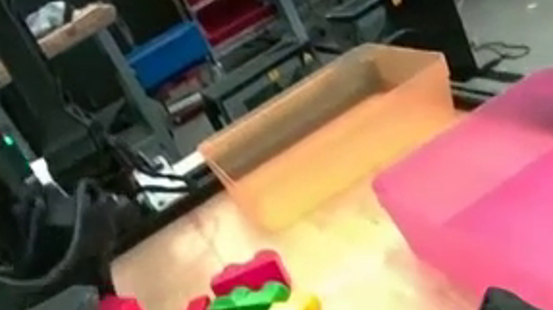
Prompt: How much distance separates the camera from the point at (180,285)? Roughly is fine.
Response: Roughly 25 inches.

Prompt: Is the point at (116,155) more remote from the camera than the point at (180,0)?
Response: No.

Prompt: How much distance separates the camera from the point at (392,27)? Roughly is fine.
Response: Roughly 104 inches.

